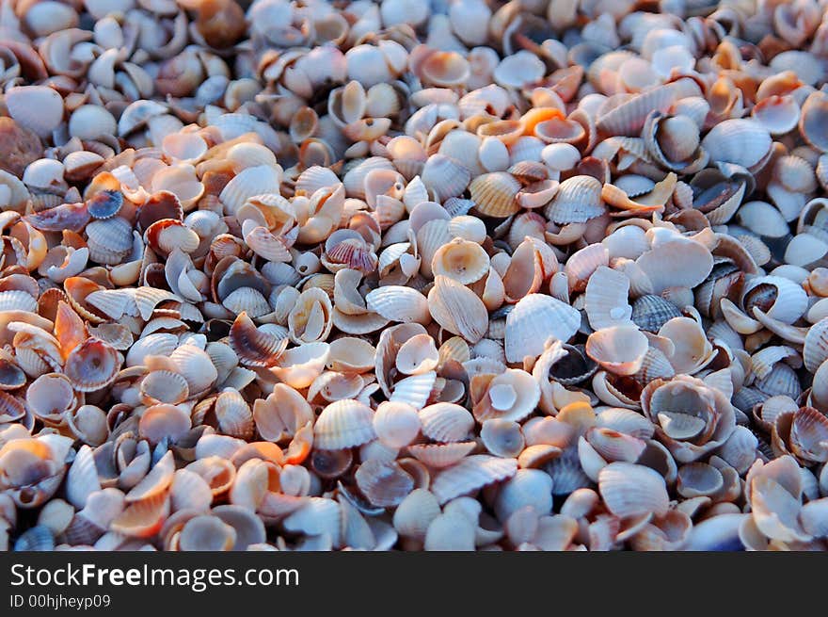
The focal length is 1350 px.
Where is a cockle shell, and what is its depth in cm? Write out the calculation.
Location: (537, 325)
Opposite edges: (505, 343), (571, 307)
Size in pixels = sqrt((571 - 505)^2 + (343 - 307)^2) = 75 px
Real size ≈ 2.4 cm
Depth = focal length * real size / size in pixels = 1350 * 2.4 / 75 = 43.2 cm
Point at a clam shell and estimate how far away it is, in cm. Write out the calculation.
Location: (471, 476)
Opposite edges: (431, 490), (516, 461)
Size in pixels = sqrt((516 - 431)^2 + (490 - 461)^2) = 90 px
Real size ≈ 2.7 cm
Depth = focal length * real size / size in pixels = 1350 * 2.7 / 90 = 40.5 cm
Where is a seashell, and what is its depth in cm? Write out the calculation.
Location: (641, 107)
Opposite edges: (597, 127), (694, 84)
Size in pixels = sqrt((694 - 597)^2 + (127 - 84)^2) = 106 px
Real size ≈ 3.9 cm
Depth = focal length * real size / size in pixels = 1350 * 3.9 / 106 = 49.7 cm
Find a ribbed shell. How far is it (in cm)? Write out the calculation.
Location: (343, 426)
Opposite edges: (313, 436), (373, 415)
Size in pixels = sqrt((373 - 313)^2 + (436 - 415)^2) = 64 px
Real size ≈ 1.9 cm
Depth = focal length * real size / size in pixels = 1350 * 1.9 / 64 = 40.1 cm
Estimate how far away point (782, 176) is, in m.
0.50
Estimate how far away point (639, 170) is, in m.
0.50
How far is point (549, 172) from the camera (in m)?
0.49
